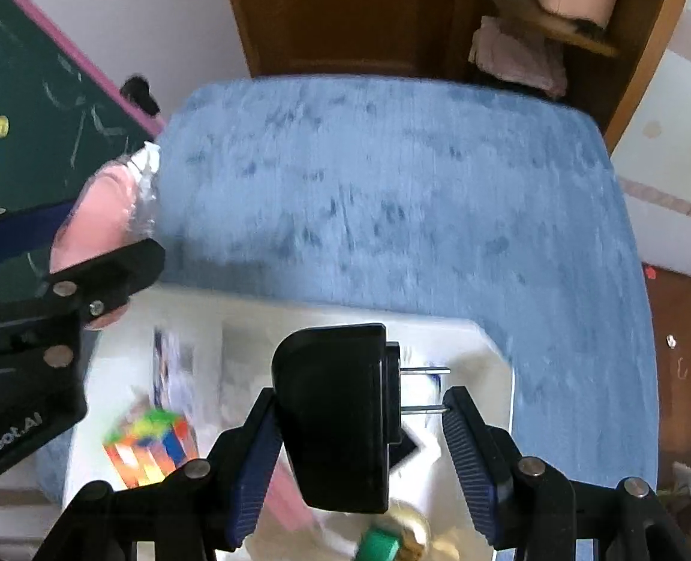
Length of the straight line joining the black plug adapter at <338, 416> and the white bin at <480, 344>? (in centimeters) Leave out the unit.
16.8
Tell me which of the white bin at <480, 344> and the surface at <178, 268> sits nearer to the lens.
white bin at <480, 344>
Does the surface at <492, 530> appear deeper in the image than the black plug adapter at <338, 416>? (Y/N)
N
